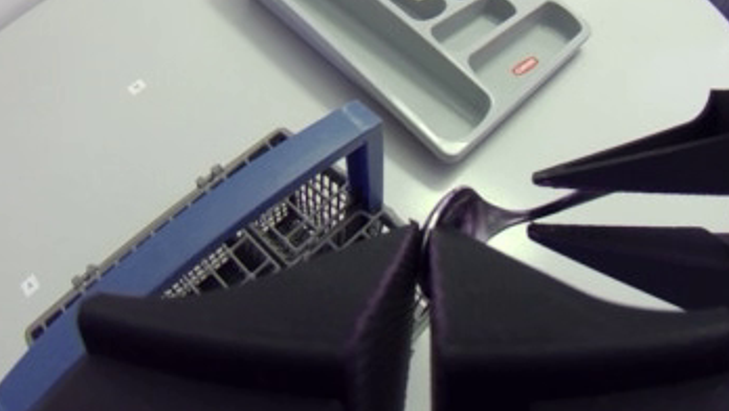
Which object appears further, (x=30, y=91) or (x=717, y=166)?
(x=30, y=91)

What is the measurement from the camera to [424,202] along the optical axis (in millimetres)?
415

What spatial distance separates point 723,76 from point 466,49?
42.3 centimetres

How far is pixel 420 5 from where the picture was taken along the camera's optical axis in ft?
1.662

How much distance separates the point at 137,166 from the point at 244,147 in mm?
107

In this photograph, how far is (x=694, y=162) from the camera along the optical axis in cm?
10.9

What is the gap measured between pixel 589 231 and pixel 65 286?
1.314 feet

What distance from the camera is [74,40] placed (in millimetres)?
481

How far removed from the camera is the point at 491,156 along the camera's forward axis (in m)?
0.440

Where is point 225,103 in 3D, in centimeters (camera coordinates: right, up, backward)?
(-14.0, 9.5, -45.1)

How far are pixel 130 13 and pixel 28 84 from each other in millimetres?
159

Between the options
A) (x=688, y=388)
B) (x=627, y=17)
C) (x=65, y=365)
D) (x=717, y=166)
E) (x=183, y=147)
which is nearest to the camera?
(x=688, y=388)

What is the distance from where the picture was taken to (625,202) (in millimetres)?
422

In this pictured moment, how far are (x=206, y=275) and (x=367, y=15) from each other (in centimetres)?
35.7

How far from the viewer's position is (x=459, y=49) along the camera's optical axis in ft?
1.605

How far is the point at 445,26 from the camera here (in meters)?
0.473

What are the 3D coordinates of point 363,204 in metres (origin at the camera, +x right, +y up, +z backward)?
(-0.001, 0.000, -0.267)

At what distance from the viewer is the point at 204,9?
0.514 meters

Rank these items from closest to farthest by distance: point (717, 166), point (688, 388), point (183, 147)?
1. point (688, 388)
2. point (717, 166)
3. point (183, 147)

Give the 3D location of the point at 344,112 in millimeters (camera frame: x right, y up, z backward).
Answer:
(-8, 38, -193)

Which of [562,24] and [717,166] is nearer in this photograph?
[717,166]

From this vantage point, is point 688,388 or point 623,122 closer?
point 688,388

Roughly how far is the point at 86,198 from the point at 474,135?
36.4 cm
